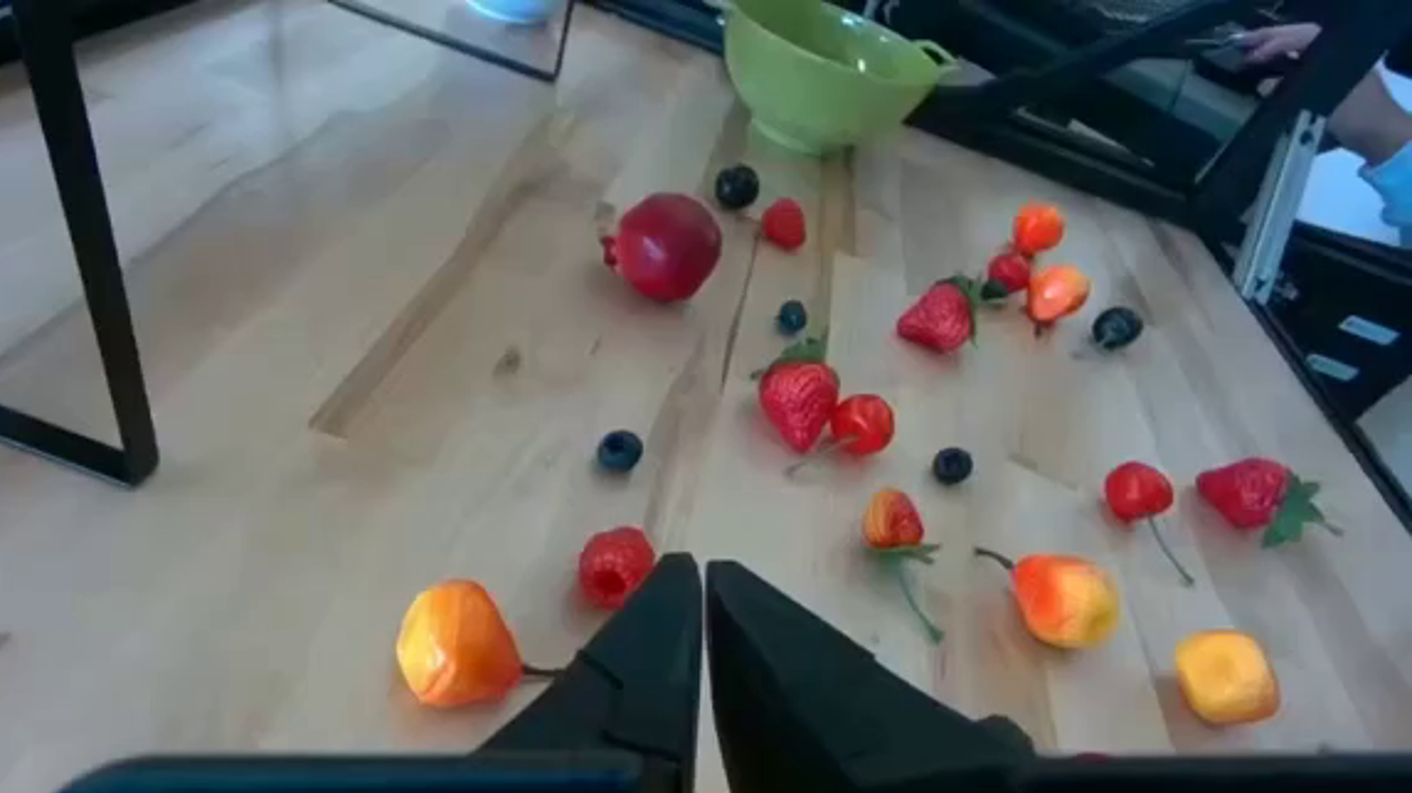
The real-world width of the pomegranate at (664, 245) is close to 0.048 m.
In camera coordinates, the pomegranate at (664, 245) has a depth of 0.360 m.
